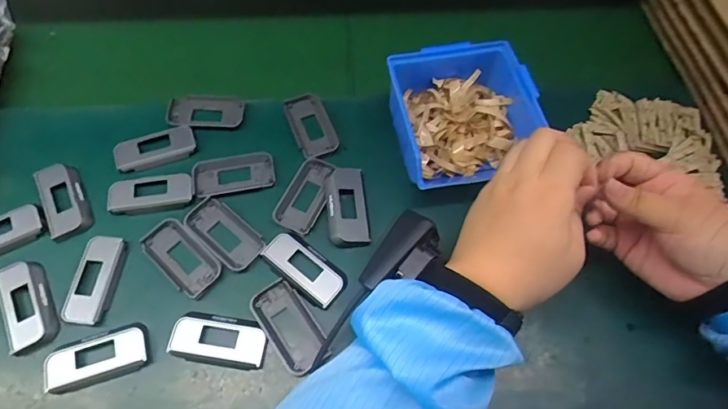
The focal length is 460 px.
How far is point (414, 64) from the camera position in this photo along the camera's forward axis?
0.437 m

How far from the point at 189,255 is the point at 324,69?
10.20 inches

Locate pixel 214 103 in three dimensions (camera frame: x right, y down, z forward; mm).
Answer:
(-156, -106, 479)

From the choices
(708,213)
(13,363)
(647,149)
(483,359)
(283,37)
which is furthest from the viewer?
(283,37)

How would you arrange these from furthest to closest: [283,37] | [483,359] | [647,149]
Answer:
[283,37]
[647,149]
[483,359]

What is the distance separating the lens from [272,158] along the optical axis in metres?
0.444

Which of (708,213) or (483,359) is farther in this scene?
(708,213)

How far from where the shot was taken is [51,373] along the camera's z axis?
354mm

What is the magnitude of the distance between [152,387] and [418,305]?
0.220 m

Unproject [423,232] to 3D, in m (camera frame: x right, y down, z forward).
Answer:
(0.044, 0.021, 0.338)

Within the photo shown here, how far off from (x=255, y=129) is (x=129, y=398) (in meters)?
0.259

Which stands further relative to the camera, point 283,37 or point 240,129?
point 283,37

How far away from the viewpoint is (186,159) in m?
0.444

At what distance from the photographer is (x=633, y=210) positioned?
1.067 feet

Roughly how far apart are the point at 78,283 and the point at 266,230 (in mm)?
161

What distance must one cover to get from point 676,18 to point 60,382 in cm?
68.1

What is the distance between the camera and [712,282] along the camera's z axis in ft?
1.047

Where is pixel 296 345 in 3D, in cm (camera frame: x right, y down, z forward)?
(-5.4, 11.4, 37.1)

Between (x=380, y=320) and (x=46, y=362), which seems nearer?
(x=380, y=320)

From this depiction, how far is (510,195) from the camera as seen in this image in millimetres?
313

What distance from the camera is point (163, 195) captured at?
42.3 cm

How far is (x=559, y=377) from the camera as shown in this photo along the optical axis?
0.373 m

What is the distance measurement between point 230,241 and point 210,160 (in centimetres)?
8.8
